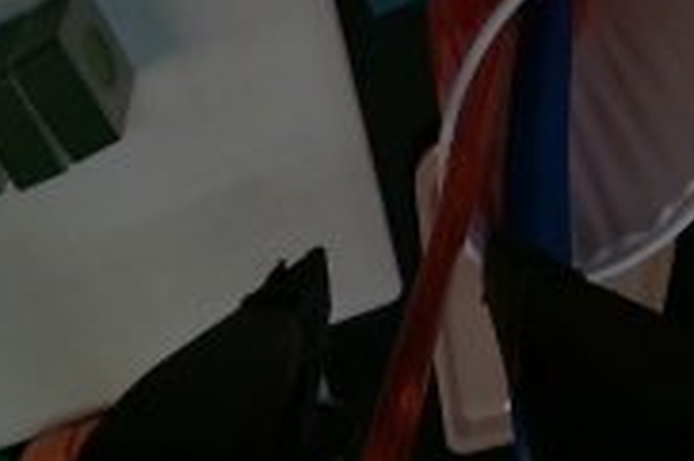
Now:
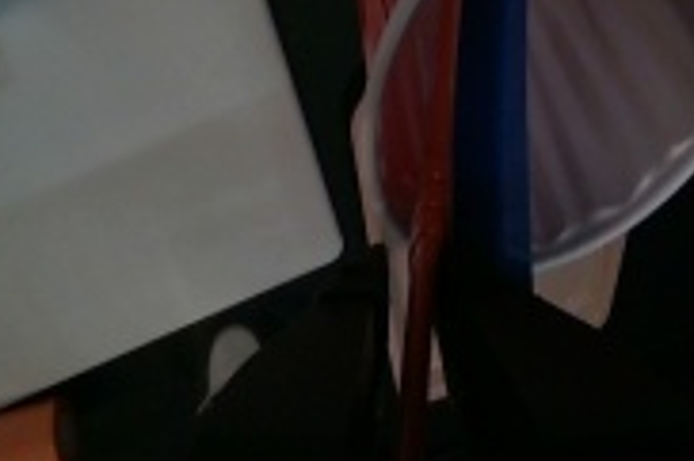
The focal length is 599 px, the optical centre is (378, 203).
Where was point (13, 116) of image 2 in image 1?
[142, 150]
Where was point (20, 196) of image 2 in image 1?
[139, 219]
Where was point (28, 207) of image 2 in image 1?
[144, 229]
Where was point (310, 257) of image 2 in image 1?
[373, 293]
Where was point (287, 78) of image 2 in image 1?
[363, 132]
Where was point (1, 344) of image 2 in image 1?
[106, 351]
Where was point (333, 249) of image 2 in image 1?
[394, 289]
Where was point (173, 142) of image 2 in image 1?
[265, 182]
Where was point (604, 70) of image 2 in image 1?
[631, 127]
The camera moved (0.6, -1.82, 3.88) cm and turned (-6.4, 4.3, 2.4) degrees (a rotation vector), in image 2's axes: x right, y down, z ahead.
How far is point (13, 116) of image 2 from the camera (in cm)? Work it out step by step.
In image 1: (142, 150)
Lens distortion: small, but non-square pixels can throw off triangulation
Estimated depth ≈ 21.2 cm
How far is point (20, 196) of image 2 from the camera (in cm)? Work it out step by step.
In image 1: (139, 219)
Lens distortion: small
With the camera's turn undone = (139, 219) rotated by (6.4, -4.3, -2.4) degrees = (84, 163)
Shift in x = 84 − 20 = 64 px
Pixels from centre = 84 − 378 = -294 px
Depth = (focal length × move right − pixels from centre × move ahead) / shift = (599 × 0.6 − (-294) × 3.88) / 64 = (359.4 − (-1140.72)) / 64 = 1500.12 / 64 = 23.4 cm
